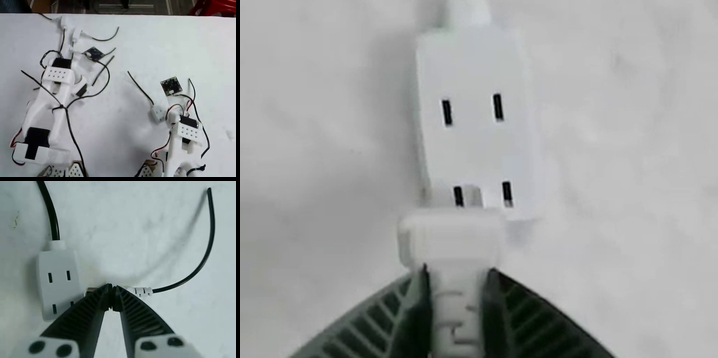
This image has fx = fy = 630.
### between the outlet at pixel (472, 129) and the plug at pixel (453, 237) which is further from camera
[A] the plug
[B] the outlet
B

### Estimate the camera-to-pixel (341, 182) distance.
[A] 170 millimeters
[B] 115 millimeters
A

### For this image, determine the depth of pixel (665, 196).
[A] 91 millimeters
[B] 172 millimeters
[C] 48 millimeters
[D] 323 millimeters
B

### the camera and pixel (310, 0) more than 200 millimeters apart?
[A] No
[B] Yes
A

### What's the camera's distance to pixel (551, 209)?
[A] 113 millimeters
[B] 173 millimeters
B

